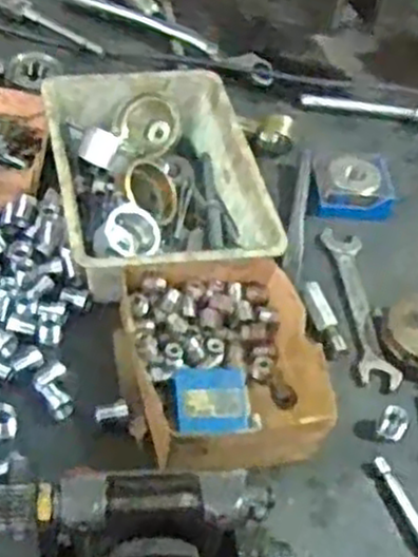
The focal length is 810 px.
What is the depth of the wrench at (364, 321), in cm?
69.2
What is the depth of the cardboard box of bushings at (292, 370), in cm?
61.0
